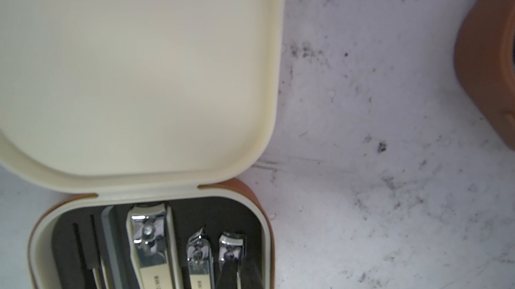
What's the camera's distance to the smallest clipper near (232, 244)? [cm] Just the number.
9.9
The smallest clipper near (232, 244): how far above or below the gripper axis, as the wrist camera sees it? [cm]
up: 0.8
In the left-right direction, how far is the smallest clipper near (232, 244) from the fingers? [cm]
left: 0.3
